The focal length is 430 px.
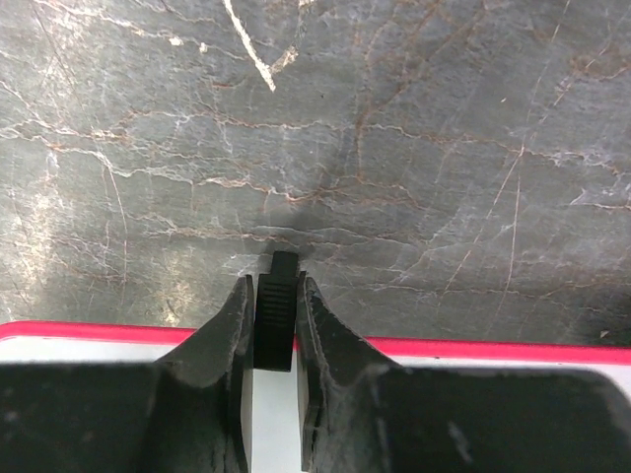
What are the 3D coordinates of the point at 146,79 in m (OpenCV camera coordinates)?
(-0.046, -0.043, 0.113)

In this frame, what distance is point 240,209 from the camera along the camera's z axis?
0.141m

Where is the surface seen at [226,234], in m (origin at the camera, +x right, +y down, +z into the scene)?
(-0.031, -0.001, 0.147)

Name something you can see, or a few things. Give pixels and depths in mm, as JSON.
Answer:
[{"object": "small black clip", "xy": [277, 325], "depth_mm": 136}]

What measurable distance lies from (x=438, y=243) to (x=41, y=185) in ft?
0.444

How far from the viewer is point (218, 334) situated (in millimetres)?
92

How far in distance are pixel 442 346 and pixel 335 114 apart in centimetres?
8.5

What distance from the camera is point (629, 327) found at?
7.18 inches

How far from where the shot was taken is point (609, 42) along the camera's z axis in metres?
0.111

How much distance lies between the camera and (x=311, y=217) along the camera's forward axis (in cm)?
14.3

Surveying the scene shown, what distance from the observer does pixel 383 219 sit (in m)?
0.145

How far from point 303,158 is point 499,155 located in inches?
2.28

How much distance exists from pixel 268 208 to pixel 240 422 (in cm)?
7.8

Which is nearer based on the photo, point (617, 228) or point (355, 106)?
point (355, 106)

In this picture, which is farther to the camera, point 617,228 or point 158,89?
point 617,228

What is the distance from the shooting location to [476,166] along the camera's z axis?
0.133 metres

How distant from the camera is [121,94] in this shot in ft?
0.377

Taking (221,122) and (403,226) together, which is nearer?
(221,122)
